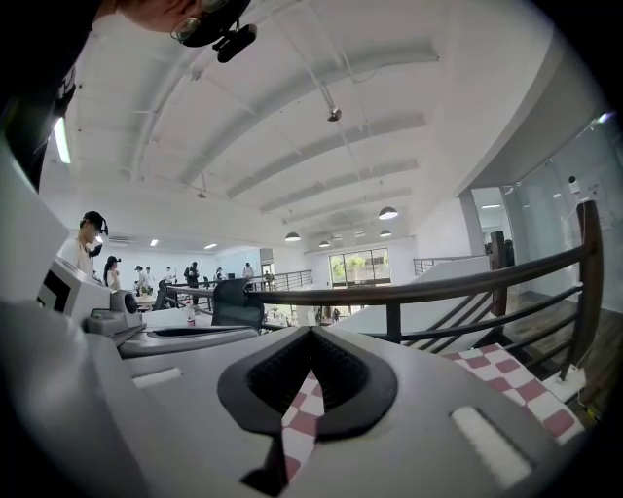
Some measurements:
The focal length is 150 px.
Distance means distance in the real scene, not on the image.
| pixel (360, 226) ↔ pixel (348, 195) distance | 1.5 metres. |
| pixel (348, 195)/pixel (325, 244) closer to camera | Pixel (348, 195). |
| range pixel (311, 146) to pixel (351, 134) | 0.9 metres. |
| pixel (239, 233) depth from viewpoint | 4.4 metres. |
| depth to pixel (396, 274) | 4.8 metres. |
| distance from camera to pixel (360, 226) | 5.5 metres. |
